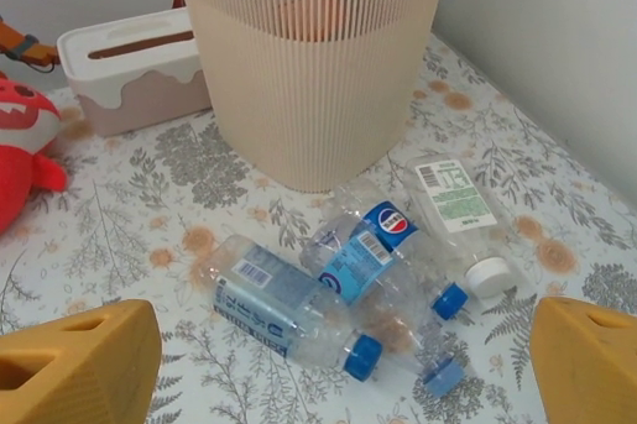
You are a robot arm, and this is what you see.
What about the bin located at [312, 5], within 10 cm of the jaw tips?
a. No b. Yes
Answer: a
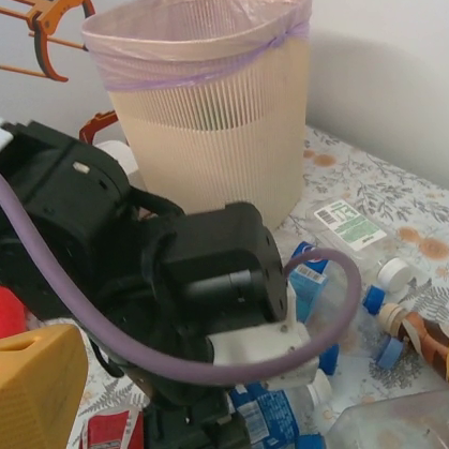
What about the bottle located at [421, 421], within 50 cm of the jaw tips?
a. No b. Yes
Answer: b
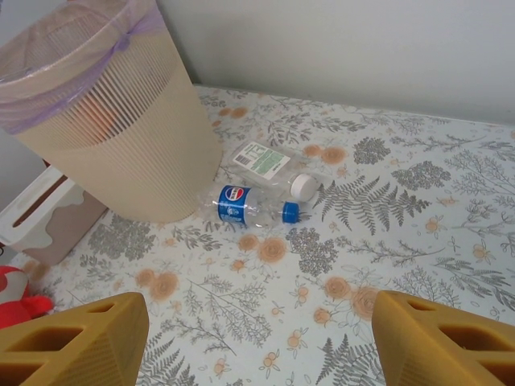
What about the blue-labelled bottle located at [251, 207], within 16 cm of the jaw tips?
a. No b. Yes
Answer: a
